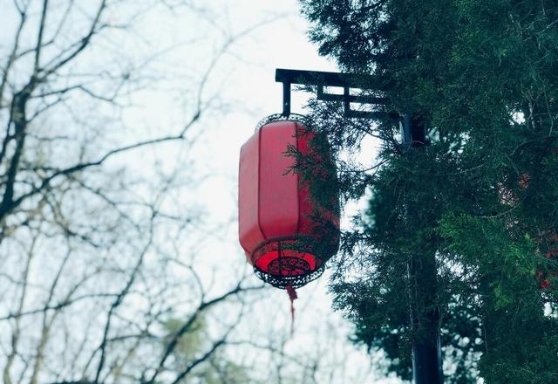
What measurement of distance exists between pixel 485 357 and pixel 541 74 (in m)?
1.39

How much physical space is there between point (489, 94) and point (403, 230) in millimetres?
1161

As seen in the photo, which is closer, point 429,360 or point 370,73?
point 429,360

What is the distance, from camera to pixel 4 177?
6.25 metres

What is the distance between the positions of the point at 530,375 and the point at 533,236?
79 centimetres

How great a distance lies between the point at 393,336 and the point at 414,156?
11.6 feet

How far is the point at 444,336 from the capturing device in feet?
21.7

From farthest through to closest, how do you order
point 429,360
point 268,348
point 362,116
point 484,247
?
point 268,348 > point 362,116 > point 429,360 > point 484,247

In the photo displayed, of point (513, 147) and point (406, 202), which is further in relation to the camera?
point (406, 202)

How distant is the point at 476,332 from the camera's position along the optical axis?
21.3 feet

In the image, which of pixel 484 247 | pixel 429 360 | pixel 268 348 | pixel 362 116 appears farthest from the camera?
pixel 268 348

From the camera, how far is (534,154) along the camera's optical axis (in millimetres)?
3299

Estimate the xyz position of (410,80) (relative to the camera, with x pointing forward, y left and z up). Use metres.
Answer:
(4.16, -0.79, 0.67)

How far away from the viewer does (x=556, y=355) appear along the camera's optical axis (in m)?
2.89

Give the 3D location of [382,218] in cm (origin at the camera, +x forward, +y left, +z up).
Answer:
(751, -113, -29)

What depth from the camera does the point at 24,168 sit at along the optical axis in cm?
632

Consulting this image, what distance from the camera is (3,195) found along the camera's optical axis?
626 centimetres

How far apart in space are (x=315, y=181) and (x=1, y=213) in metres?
3.40

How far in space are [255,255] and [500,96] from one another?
172 centimetres

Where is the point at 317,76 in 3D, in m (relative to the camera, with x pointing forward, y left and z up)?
(4.53, -0.26, 0.76)

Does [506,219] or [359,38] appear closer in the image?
[506,219]

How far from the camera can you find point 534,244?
9.77ft

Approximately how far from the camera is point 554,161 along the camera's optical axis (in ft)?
10.0
